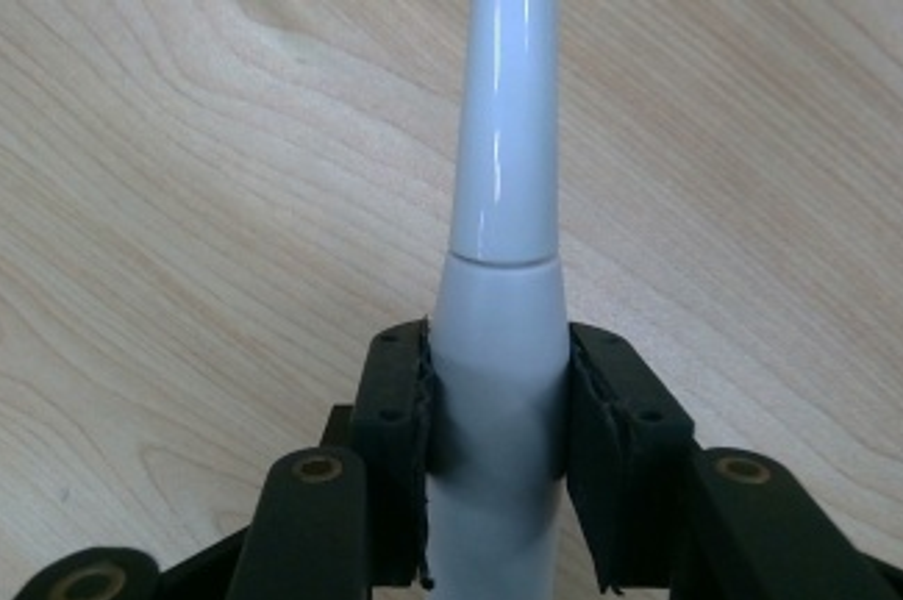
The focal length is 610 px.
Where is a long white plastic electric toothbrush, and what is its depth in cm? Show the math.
Position in the image: (498, 320)
Endpoints: (431, 332), (567, 334)
Apparent span = √((567 - 431)² + (334 - 332)²) = 136 px
Real span ≈ 2.0 cm
Distance = focal length · real span / apparent span = 610 · 2.0 / 136 = 9.0 cm
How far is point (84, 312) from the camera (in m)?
0.173
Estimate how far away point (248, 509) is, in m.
0.171
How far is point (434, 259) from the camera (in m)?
0.168
